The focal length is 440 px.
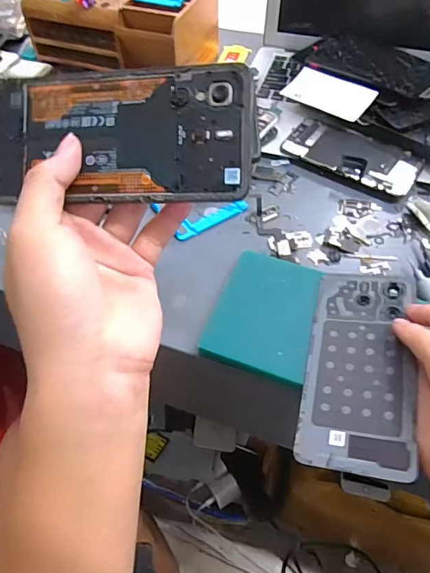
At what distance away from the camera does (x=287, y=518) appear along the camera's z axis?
0.921m

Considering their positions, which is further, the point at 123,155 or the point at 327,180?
the point at 327,180

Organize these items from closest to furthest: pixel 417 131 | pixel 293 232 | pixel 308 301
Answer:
pixel 308 301 < pixel 293 232 < pixel 417 131

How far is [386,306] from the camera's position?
34.3 centimetres

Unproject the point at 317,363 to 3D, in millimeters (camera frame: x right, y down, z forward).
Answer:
(76, 57, 329)

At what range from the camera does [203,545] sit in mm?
912

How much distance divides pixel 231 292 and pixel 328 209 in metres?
0.151

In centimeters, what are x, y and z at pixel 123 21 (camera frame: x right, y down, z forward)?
(-10.8, -31.1, 51.0)

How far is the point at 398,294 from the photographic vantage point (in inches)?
13.69

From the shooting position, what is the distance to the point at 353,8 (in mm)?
1070

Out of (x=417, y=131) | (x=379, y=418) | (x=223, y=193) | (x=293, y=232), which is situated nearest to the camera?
(x=223, y=193)

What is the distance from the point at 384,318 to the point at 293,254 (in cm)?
10.8

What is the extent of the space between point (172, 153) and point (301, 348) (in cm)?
17.8

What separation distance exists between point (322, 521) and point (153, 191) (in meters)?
0.899

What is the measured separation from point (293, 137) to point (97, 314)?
364mm

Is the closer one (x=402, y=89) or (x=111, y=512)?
(x=111, y=512)

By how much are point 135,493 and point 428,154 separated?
0.423m

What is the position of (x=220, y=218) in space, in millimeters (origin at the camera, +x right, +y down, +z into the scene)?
(5, -68, 442)

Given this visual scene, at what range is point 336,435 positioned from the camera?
0.967ft

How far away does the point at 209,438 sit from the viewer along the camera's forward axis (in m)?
0.768

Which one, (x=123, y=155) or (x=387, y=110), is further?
(x=387, y=110)

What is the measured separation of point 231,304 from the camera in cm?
36.6

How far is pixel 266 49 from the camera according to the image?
2.006 feet
